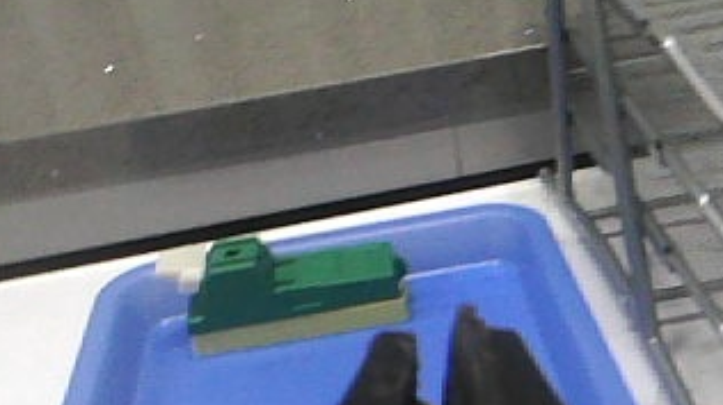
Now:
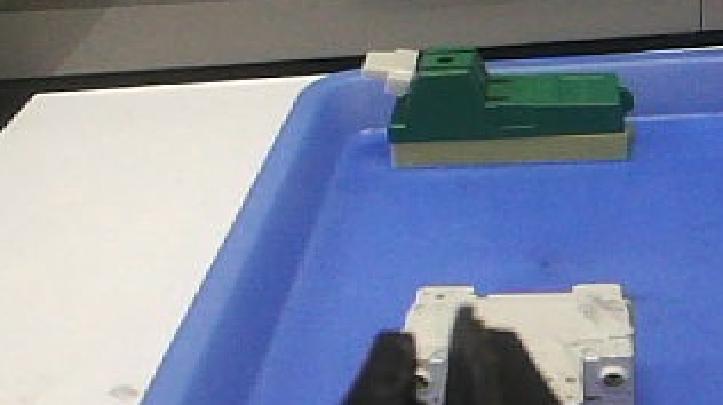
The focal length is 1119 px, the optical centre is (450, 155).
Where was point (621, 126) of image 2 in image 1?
[397, 292]
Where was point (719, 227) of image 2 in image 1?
hidden
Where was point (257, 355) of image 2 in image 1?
out of view
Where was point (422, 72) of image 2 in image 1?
[211, 268]
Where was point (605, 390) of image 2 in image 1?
out of view
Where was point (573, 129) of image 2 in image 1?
[356, 301]
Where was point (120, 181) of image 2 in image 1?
out of view
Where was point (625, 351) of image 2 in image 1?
out of view
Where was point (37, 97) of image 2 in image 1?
out of view
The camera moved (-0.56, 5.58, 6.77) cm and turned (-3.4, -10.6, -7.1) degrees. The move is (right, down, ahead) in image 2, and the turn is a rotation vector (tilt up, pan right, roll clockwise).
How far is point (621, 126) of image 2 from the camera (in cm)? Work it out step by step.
Same point in image 1: (397, 292)
Lens distortion: small
Corrected for the turn = (397, 292) rotated by (3.4, 10.6, 7.1) degrees = (592, 231)
Shift in y = 231 - 126 = 105 px
Pixels from centre = 231 - 155 = 76 px
Depth = (focal length · move down - pixels from centre · move ahead) / shift = (1119 · 5.58 - 76 · 6.77) / 105 = (6244.02 - 514.52) / 105 = 5729.5 / 105 = 54.6 cm
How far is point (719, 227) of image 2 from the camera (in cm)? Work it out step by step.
Same point in image 1: hidden, so can't triangulate
Estimated depth ≈ 48.3 cm
